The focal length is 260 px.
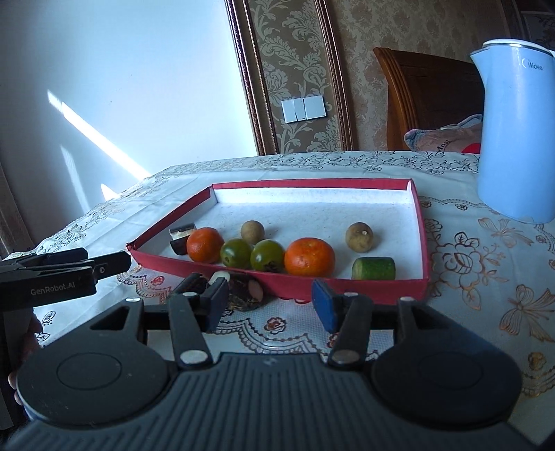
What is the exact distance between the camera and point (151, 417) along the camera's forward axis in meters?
0.034

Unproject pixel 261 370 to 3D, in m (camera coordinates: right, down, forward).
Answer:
(-0.002, 0.034, 0.052)

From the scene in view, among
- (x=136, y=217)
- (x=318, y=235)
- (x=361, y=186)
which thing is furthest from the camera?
(x=136, y=217)

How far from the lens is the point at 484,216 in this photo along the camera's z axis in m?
0.241

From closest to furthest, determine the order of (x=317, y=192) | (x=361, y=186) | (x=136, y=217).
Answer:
1. (x=361, y=186)
2. (x=317, y=192)
3. (x=136, y=217)

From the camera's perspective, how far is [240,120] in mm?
951

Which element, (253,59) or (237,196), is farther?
(253,59)

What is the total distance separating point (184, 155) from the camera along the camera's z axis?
0.982 metres

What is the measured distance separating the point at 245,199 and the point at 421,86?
1.132 m

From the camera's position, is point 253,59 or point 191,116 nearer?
point 253,59

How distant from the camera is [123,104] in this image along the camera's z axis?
2.753 feet

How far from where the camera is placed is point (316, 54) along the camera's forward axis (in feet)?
2.877

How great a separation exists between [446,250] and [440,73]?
4.408 feet

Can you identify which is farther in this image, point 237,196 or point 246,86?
point 246,86

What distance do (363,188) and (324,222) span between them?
74 millimetres

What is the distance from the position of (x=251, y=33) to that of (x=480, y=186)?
898mm

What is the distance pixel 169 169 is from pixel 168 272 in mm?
662

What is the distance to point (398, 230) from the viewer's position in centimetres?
26.4

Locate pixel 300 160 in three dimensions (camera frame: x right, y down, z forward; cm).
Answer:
(7.4, -13.8, 59.6)

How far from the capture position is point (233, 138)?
0.983 metres

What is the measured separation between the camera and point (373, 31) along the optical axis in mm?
921

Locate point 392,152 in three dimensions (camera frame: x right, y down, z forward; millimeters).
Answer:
(282, -153, 533)

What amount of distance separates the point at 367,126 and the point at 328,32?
1.552 ft
